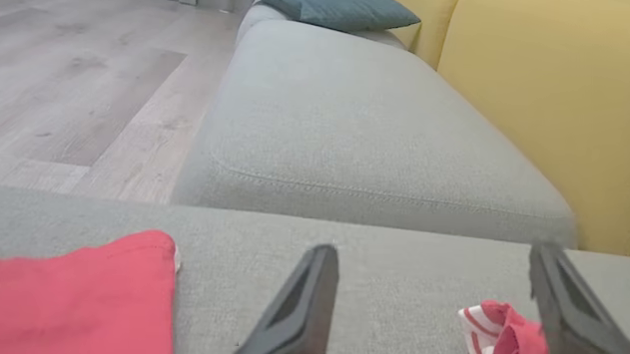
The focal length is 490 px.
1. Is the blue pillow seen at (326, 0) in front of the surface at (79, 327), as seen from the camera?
Nope.
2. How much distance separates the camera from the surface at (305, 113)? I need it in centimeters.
About 74.0 cm.
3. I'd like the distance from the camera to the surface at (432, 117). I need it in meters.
About 0.857 m.
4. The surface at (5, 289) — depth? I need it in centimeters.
About 29.1 cm.
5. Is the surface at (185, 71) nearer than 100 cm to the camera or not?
Nope.
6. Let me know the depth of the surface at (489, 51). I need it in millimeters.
About 1201 mm.
